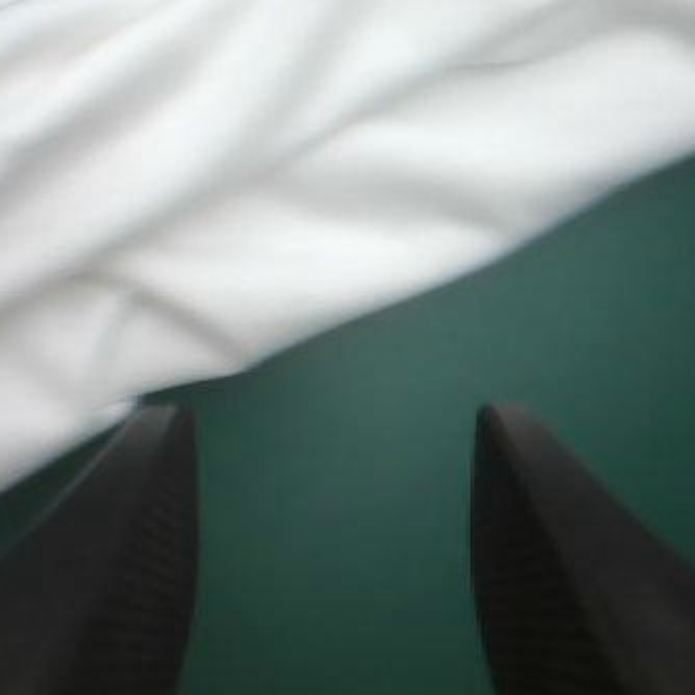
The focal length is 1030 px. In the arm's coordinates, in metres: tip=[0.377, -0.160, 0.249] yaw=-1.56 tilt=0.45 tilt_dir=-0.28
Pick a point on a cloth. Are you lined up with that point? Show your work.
Cloth: at (265, 71)
Going straight down, the gripper lands at: (260, 366)
Offset right in the image ≈ 0.004 m
Offset up in the image ≈ 0.081 m
Image right, in the arm's axes = (cos(yaw), sin(yaw)) = (cos(-1.56), sin(-1.56)) = (0.011, -1.000)
Image up, in the arm's axes = (-sin(yaw), cos(yaw)) = (1.000, 0.011)
Move = offset right × image right + offset up × image up = 0.004 × (0.011, -1.000) + 0.081 × (1.000, 0.011) = (0.081, -0.003) m
Target = tip + move = (0.377, -0.160) + (0.081, -0.003) = (0.458, -0.163) m
Length of the move = √(0.081² + (-0.003)²) = 0.081 m
Lined up (within 0.02 m)? 0.081 ≥ 0.02, so no
